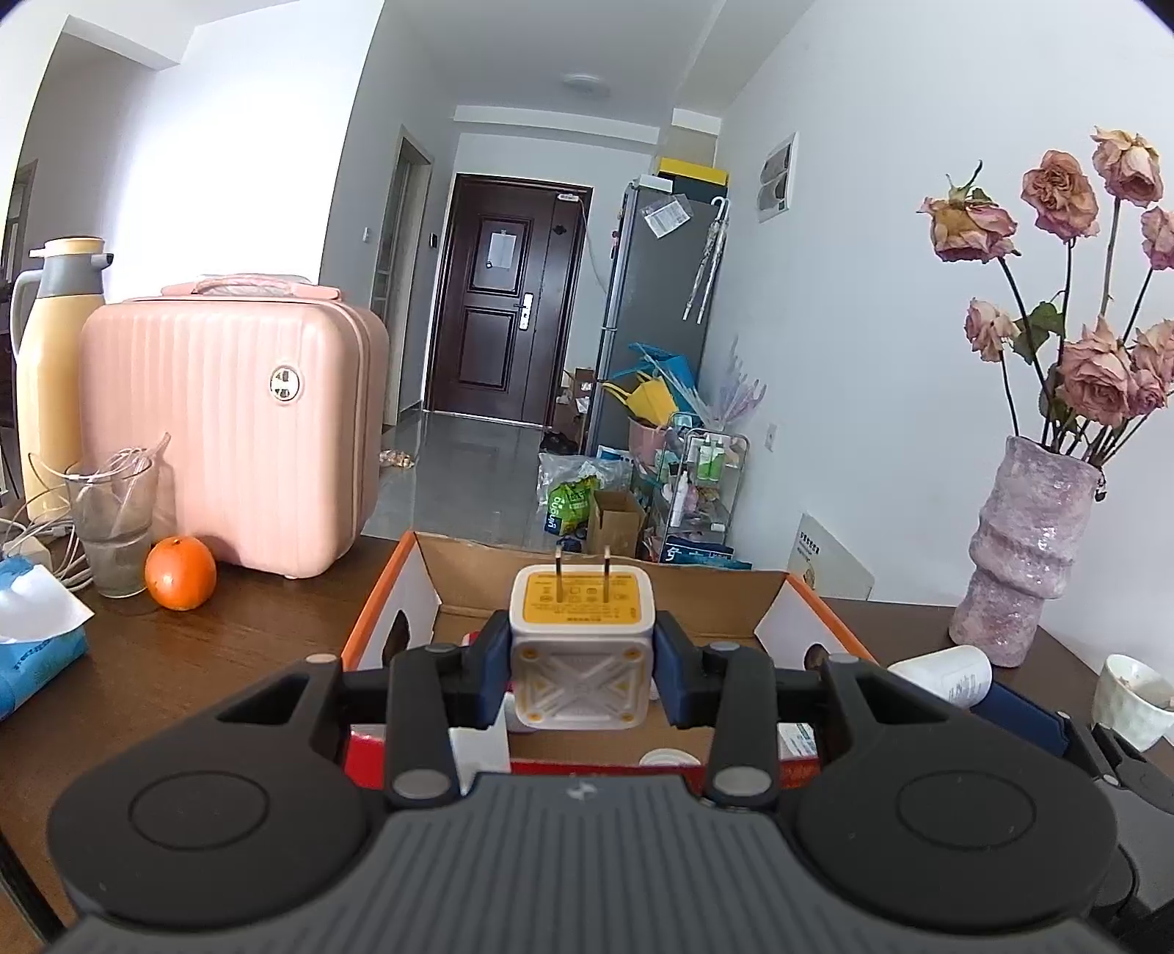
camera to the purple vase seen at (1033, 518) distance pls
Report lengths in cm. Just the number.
41.7
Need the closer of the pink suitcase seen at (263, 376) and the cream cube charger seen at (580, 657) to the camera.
cream cube charger
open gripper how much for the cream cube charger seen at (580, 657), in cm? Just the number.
3.2
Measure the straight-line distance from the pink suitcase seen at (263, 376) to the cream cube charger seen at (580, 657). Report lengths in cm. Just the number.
36.3
